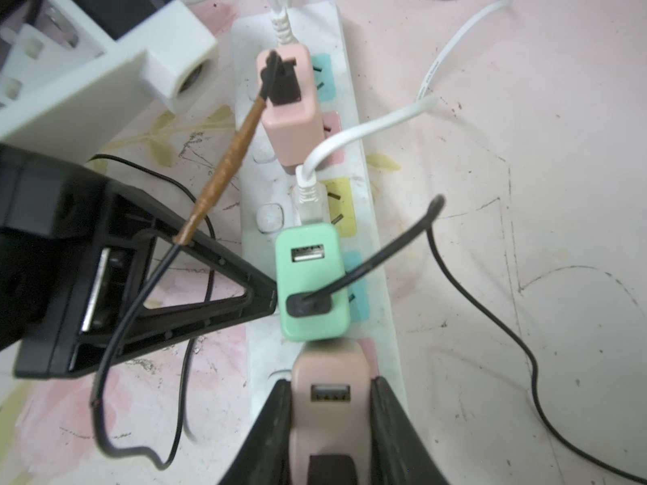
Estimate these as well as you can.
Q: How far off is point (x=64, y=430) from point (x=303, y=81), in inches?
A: 9.2in
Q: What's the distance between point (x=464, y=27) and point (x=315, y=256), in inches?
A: 8.8in
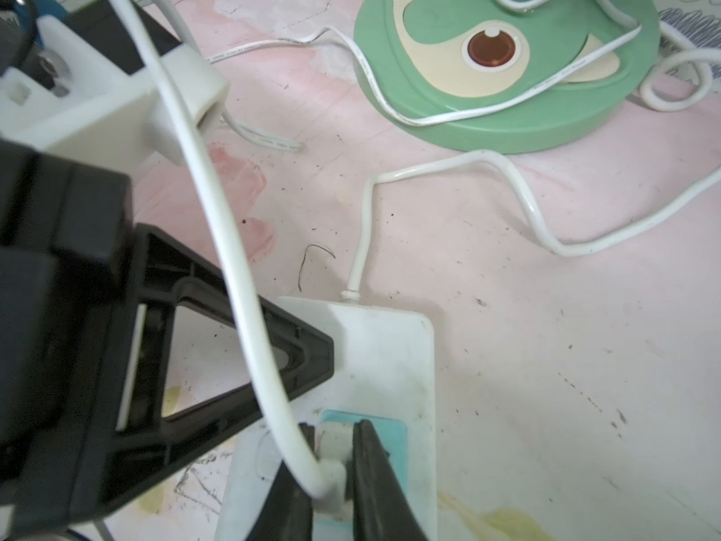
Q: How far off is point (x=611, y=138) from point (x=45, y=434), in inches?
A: 12.8in
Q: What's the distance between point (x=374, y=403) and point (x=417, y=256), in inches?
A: 3.4in
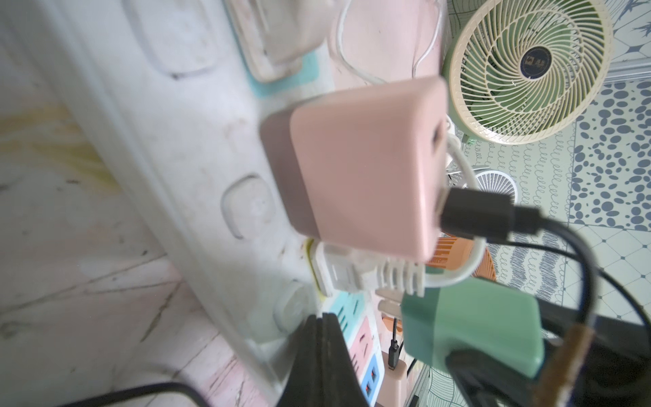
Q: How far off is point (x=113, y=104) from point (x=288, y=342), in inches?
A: 3.4in
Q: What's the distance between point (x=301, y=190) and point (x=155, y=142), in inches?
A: 1.5in
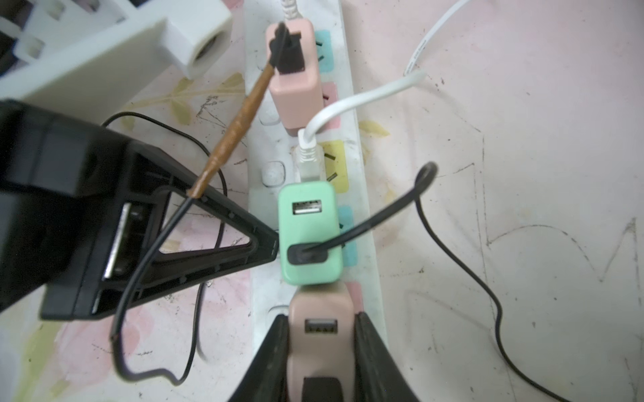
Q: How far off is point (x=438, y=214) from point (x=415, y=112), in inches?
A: 3.1in
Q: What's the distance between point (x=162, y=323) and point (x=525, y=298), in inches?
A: 9.9in
